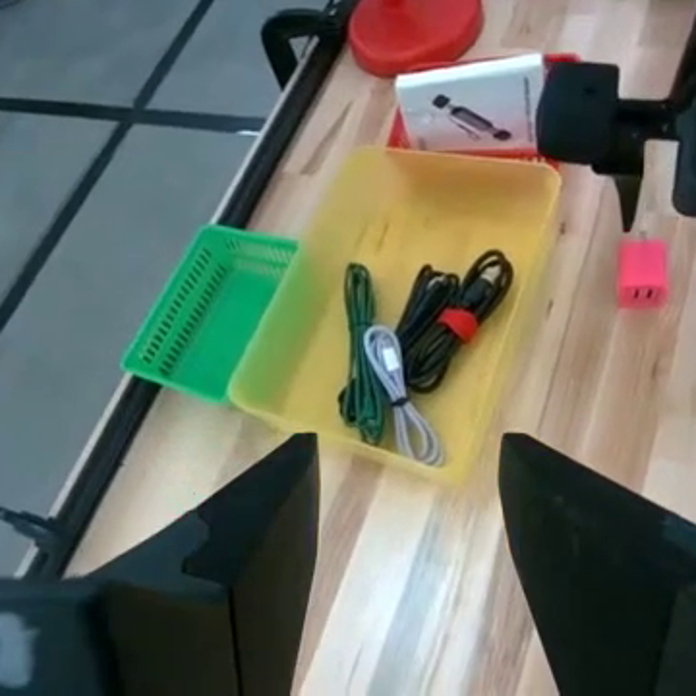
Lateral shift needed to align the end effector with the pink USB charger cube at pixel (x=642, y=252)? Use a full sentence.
The left/right displacement of the pink USB charger cube at pixel (x=642, y=252) relative to the tool tip is 0.201 m to the right.
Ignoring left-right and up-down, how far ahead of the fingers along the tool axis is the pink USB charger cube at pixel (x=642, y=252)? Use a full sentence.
Only counting the approach direction, the pink USB charger cube at pixel (x=642, y=252) is forward of the fingertip plane by 0.364 m.
